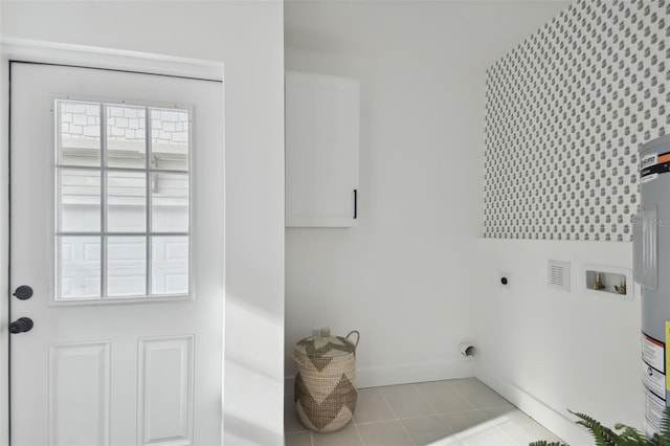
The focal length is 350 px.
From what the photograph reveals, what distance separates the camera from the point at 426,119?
2.91 meters

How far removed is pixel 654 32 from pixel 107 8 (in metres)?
2.59

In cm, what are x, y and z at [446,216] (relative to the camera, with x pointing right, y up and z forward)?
(94, 6, 295)

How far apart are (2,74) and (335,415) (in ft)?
7.91

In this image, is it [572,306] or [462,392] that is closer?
[572,306]

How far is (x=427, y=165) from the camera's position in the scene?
115 inches

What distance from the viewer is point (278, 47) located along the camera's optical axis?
175 cm

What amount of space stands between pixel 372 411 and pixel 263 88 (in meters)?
2.16

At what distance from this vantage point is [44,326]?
5.37 ft

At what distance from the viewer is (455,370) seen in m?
2.94

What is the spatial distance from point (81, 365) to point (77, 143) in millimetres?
1062

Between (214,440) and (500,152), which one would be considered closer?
(214,440)

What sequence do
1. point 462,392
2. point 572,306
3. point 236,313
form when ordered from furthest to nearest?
point 462,392 > point 572,306 > point 236,313

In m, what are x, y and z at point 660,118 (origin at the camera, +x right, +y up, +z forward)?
(1.56, 0.50, 1.68)

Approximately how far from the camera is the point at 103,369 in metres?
1.71

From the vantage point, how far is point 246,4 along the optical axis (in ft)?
5.63

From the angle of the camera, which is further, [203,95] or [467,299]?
[467,299]

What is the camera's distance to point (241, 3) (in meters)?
1.71

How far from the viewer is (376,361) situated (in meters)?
2.80

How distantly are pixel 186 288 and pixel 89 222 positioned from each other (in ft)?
1.79

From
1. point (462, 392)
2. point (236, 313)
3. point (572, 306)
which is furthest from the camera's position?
point (462, 392)

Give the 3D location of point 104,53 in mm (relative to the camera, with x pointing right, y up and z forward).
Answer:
(-1065, 780, 1614)

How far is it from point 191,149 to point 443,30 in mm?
1950
